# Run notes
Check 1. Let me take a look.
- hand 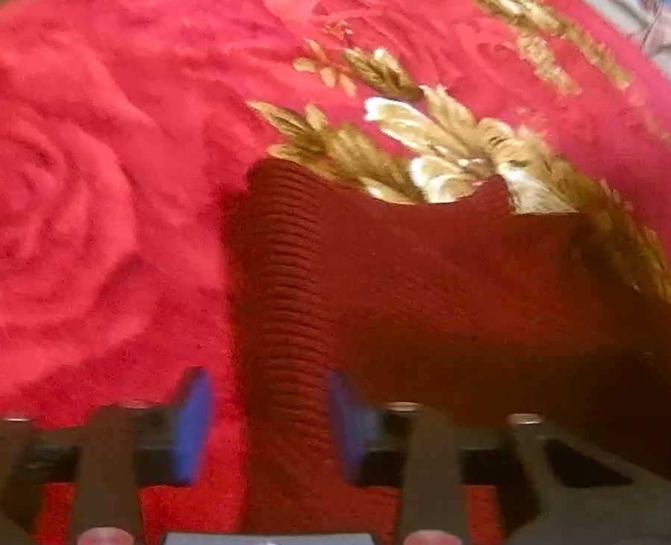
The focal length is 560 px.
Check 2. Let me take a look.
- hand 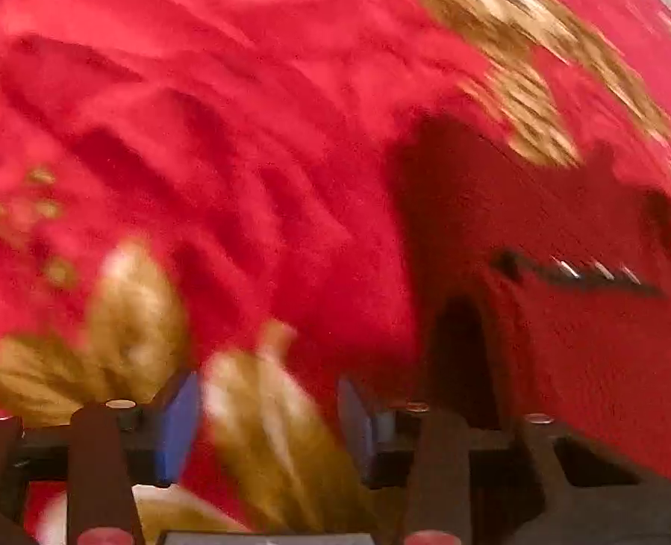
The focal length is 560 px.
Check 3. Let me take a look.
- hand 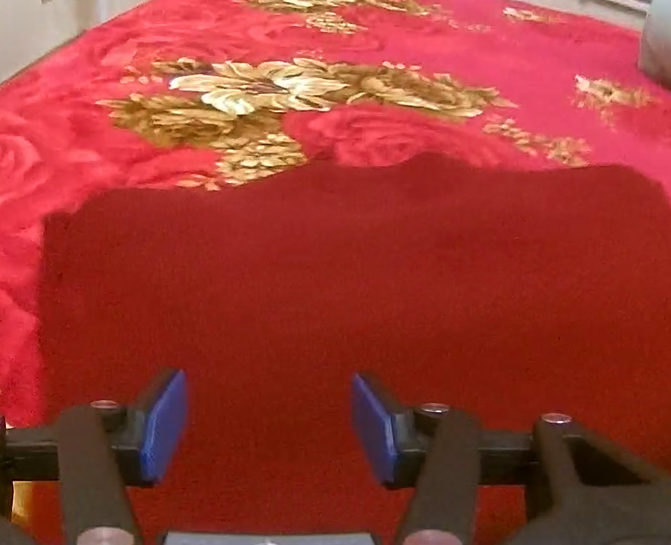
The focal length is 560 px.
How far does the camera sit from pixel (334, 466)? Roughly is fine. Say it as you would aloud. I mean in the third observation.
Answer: twenty-three centimetres
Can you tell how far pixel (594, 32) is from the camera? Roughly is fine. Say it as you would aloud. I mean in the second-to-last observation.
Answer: sixty-five centimetres
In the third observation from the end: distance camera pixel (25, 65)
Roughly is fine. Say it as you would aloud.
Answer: twenty-eight centimetres
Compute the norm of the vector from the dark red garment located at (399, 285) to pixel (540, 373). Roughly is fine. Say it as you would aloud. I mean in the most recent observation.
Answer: nine centimetres
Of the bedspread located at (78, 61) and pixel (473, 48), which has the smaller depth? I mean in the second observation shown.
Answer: the bedspread located at (78, 61)
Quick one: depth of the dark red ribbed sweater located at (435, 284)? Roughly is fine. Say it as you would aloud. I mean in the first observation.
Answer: thirty centimetres
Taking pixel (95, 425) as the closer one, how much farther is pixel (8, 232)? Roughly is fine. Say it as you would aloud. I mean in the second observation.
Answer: eight centimetres
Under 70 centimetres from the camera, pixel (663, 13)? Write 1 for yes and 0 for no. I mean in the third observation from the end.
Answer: 0
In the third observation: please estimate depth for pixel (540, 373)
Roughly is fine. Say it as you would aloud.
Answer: twenty-eight centimetres
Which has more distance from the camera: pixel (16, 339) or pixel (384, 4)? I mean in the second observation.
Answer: pixel (384, 4)
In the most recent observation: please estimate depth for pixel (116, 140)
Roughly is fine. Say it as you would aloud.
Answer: fifty centimetres
